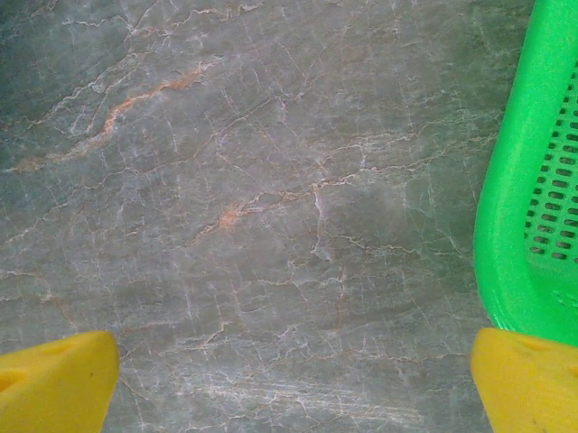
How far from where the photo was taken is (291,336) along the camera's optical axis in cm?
23.3

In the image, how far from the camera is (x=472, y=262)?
0.693ft

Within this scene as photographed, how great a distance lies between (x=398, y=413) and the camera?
22.2 cm

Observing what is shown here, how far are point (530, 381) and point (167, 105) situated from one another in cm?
24.6

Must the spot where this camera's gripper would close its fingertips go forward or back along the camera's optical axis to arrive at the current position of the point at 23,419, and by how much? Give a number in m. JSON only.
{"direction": "back", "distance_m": 0.030}

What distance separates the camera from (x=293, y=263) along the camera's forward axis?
232 mm

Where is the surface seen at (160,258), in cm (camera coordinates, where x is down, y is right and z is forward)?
(3.2, -9.3, 24.9)

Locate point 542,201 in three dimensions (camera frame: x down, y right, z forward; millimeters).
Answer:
(-7, 142, 199)

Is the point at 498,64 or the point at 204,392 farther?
the point at 204,392

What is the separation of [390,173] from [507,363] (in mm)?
152

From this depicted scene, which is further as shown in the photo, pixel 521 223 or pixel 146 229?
pixel 146 229

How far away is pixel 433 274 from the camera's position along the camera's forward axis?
0.216 metres

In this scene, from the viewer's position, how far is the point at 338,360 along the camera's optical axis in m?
0.228

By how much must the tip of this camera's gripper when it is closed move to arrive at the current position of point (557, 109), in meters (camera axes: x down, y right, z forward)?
(-0.070, 0.089, 0.025)

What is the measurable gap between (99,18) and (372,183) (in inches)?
8.96

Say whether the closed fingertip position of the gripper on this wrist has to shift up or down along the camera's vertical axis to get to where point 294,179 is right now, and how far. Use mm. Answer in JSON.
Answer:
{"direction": "up", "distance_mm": 57}

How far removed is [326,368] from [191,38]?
0.788 feet

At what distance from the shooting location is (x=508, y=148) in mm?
119

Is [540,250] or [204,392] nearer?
[540,250]

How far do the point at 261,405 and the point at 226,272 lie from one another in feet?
0.305

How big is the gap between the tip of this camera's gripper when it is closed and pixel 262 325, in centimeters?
15.0

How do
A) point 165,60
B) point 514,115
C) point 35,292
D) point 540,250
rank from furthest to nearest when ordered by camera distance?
1. point 35,292
2. point 165,60
3. point 540,250
4. point 514,115

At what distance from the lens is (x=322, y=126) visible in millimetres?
226

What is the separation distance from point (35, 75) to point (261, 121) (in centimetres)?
18.1

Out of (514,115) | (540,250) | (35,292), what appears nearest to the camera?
(514,115)

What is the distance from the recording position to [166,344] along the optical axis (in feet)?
0.818

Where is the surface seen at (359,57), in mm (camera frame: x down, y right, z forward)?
(-98, 42, 221)
